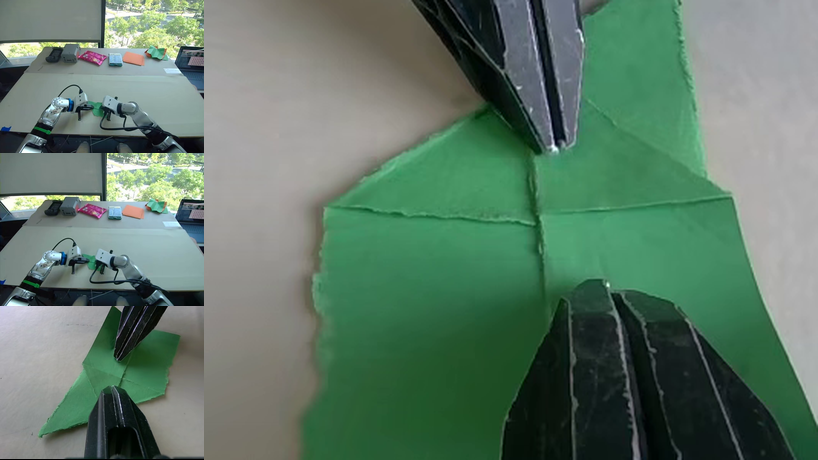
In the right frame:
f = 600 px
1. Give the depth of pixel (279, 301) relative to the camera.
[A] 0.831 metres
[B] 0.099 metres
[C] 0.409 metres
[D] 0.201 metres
B
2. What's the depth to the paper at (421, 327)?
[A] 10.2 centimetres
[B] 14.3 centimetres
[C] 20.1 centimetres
A
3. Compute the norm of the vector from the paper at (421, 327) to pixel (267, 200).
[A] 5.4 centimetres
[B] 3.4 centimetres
B
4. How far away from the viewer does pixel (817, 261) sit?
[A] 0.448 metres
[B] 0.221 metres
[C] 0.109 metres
C
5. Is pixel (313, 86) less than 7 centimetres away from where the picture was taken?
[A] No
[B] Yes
A
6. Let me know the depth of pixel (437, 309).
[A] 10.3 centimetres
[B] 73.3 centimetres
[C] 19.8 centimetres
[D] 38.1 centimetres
A
